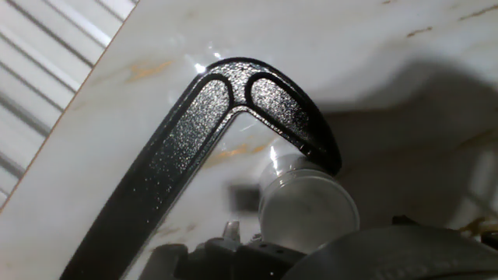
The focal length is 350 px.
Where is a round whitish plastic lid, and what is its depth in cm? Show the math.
Location: (308, 211)
Edge pixels: (261, 230), (344, 190)
Size in the image = sqrt((344 - 261)**2 + (230 - 190)**2) = 92 px
Real size ~ 6.1 cm
Distance from the camera = focal length * real size / size in the image = 350 * 6.1 / 92 = 23.2 cm
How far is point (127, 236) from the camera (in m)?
0.298
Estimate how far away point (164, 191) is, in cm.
29.4
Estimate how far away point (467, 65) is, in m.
0.295
